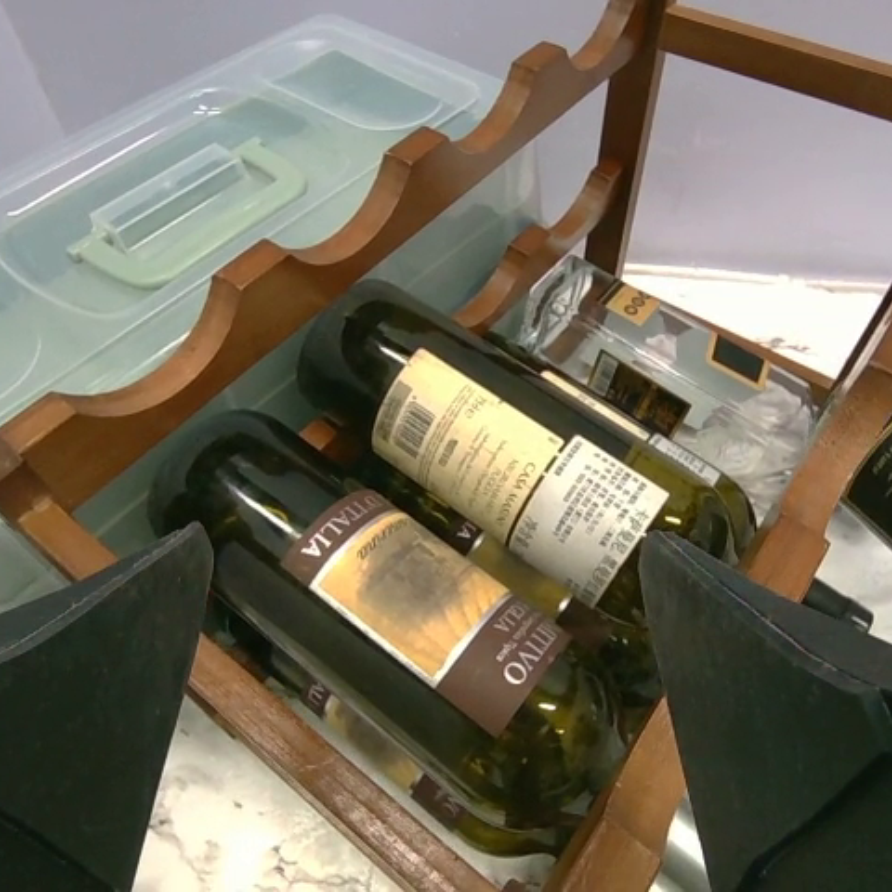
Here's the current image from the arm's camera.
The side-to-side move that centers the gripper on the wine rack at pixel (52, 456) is 121 mm to the left.
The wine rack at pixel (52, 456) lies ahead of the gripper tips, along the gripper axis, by 66 mm.
